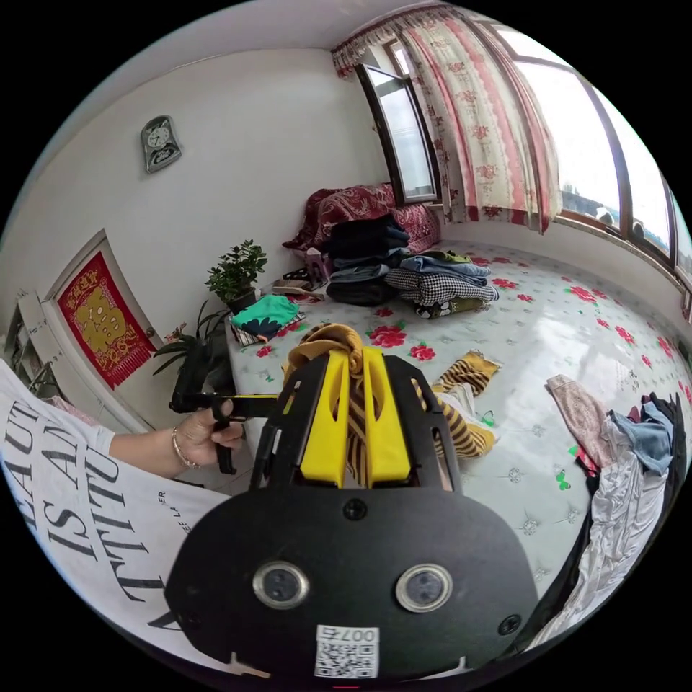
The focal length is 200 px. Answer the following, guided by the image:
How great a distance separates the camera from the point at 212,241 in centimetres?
120.2

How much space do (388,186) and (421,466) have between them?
207.5 cm

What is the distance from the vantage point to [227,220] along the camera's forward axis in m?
1.200

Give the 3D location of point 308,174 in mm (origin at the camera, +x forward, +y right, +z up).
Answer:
(1343, -308, 1512)

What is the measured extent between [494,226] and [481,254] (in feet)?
1.049

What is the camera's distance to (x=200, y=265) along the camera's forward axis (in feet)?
4.010

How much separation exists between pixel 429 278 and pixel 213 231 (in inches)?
60.11

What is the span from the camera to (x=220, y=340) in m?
1.451

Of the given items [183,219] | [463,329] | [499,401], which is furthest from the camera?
[183,219]

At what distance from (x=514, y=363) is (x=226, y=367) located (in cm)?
178.0

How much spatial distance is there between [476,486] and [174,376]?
195.8cm

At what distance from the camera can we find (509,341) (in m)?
0.589

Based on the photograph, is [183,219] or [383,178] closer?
[183,219]

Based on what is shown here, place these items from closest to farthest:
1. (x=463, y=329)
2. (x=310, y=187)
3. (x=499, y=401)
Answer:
1. (x=499, y=401)
2. (x=463, y=329)
3. (x=310, y=187)

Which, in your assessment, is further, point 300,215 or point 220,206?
point 300,215

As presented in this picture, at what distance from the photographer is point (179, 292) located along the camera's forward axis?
3.927 ft

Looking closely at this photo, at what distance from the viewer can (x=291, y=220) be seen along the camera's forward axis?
1.467 m

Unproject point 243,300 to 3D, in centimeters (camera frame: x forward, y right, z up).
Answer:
(113.8, -62.5, 30.9)

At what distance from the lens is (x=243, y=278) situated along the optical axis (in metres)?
1.138

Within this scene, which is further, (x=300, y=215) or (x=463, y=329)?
(x=300, y=215)

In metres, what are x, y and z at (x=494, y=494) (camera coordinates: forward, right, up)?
(0.281, 0.303, -0.291)

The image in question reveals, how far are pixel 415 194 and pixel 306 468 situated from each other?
84.68 inches

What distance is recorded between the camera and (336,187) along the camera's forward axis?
4.944ft
